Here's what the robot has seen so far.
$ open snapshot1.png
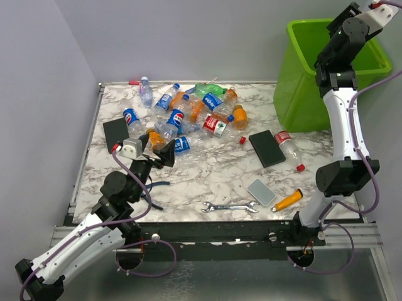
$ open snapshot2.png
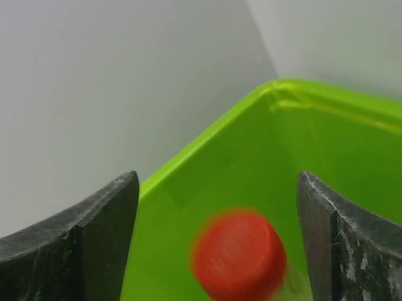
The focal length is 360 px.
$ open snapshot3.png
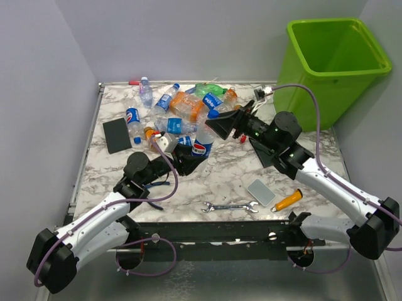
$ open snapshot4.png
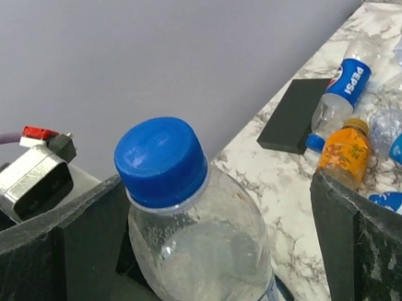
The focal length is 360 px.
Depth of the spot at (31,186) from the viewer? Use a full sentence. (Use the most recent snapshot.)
The spot at (31,186) is at a depth of 225mm.

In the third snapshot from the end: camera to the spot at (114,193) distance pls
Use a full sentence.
The depth at the spot at (114,193) is 122mm.

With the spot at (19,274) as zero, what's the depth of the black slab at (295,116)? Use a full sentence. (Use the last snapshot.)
The depth gap between the spot at (19,274) and the farther black slab at (295,116) is 573mm.

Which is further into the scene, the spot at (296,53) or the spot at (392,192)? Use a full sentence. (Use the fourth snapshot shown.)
Of the spot at (296,53) and the spot at (392,192), the more distant from the viewpoint is the spot at (296,53).

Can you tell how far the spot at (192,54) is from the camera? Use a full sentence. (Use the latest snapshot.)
The spot at (192,54) appears at a camera distance of 728mm.

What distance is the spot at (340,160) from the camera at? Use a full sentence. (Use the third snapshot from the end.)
The spot at (340,160) appears at a camera distance of 403mm.

